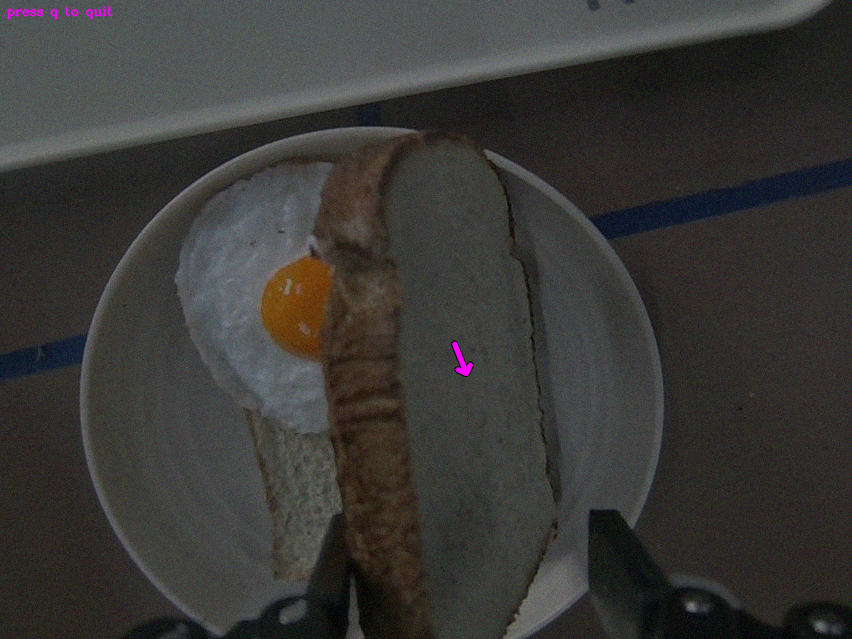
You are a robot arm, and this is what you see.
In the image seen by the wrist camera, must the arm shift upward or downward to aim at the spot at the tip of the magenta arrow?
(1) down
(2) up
2
